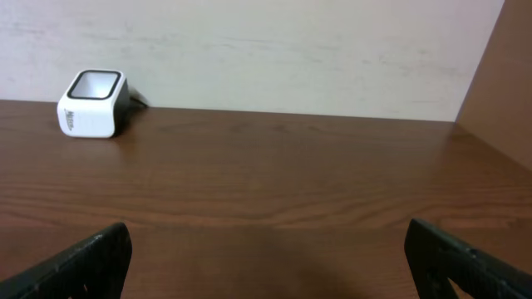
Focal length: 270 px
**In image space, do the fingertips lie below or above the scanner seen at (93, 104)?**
Below

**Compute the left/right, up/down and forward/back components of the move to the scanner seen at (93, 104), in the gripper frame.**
27.8 centimeters to the left, 4.4 centimeters down, 35.0 centimeters forward

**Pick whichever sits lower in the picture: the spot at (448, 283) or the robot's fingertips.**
The spot at (448, 283)

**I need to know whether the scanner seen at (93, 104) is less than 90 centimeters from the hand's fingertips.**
Yes

